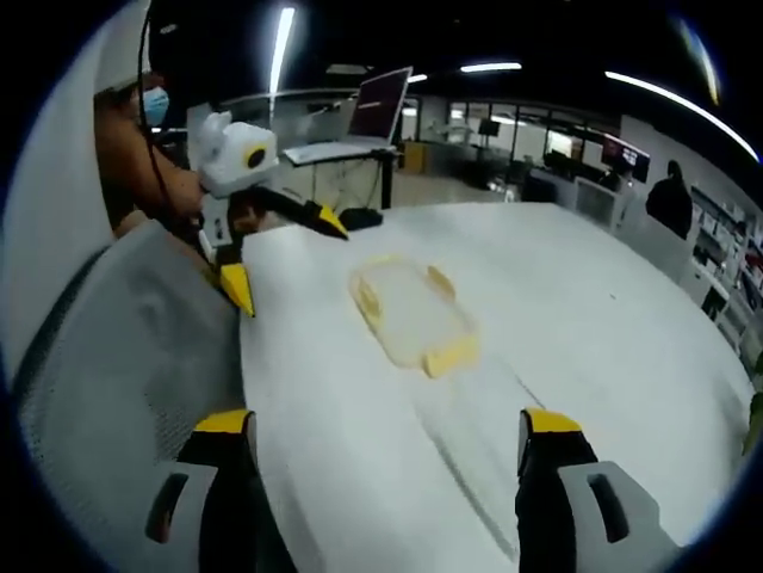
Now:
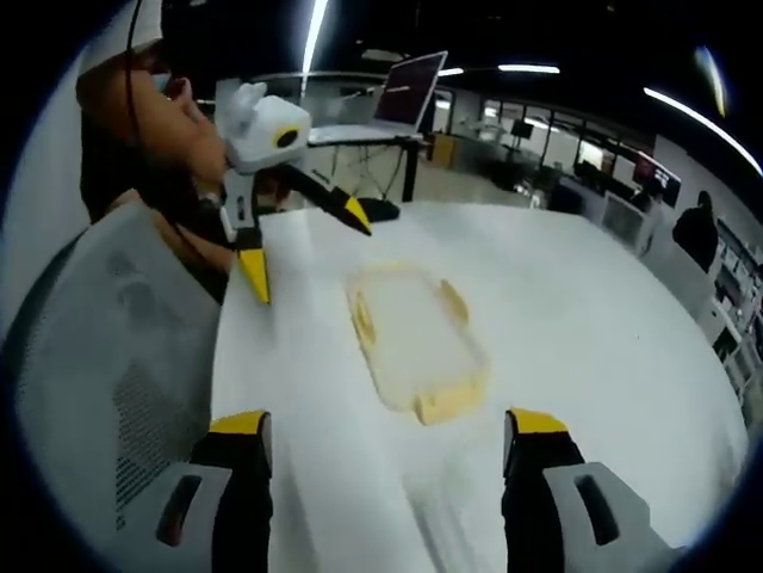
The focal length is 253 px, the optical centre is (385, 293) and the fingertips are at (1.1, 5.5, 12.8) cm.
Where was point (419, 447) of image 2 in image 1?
[428, 394]
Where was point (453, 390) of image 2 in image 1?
[452, 349]
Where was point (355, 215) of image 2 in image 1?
[333, 224]
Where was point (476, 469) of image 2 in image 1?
[481, 408]
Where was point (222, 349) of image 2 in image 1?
[244, 346]
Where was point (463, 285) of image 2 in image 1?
[448, 271]
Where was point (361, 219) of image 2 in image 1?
[339, 227]
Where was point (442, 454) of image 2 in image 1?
[450, 398]
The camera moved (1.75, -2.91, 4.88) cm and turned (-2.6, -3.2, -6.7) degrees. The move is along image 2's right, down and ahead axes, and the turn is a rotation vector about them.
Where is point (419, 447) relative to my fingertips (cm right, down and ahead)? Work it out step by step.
Same point in image 1: (428, 394)
Lens distortion: too large to triangulate
Depth ≈ 16.3 cm
Right of the camera ≈ 2.5 cm
Down from the camera ≈ 11.5 cm
From the fingertips = (right, down, depth) - fingertips = (2.5, 11.5, 16.3) - (1.1, 5.5, 12.8) = (1.4, 6.0, 3.5) cm
Between the fingers? no
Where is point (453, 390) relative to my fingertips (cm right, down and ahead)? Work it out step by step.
Same point in image 1: (452, 349)
Lens distortion: too large to triangulate
Depth ≈ 20.2 cm
Right of the camera ≈ 5.9 cm
Down from the camera ≈ 8.4 cm
From the fingertips = (right, down, depth) - fingertips = (5.9, 8.4, 20.2) - (1.1, 5.5, 12.8) = (4.8, 2.9, 7.4) cm
Between the fingers? no
